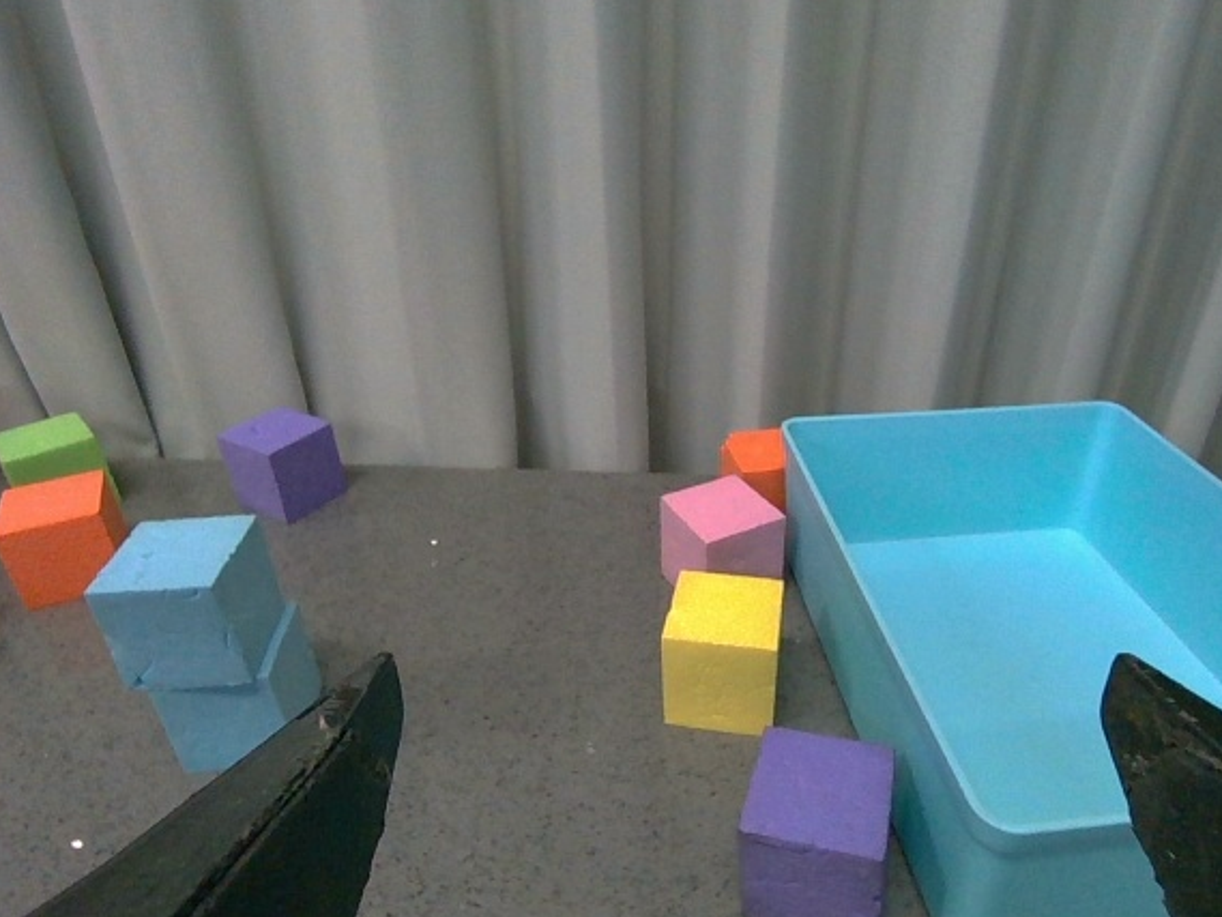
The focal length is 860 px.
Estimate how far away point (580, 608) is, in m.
0.54
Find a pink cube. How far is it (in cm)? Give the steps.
Position in the image: (718, 527)
Edge pixels: (662, 529), (785, 524)
Apparent span = sqrt((785 - 662)^2 + (529 - 524)^2) = 123 px
Actual span ≈ 7.6 cm
Distance = focal length * actual span / apparent span = 860 * 7.6 / 123 = 53.1 cm
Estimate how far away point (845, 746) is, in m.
0.36
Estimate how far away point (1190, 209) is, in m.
0.62
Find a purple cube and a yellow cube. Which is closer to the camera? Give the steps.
Purple cube: pixel (819, 806), depth ≈ 34.1 cm
Yellow cube: pixel (722, 623), depth ≈ 43.0 cm
Comparison: 34.1 < 43.0
Closer: purple cube
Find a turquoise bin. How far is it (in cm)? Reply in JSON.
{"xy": [986, 555], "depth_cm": 58.5}
